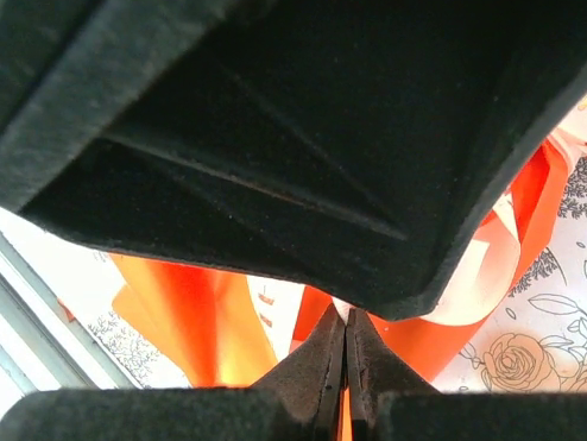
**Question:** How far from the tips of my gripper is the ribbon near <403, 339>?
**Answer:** ~1.0 inches

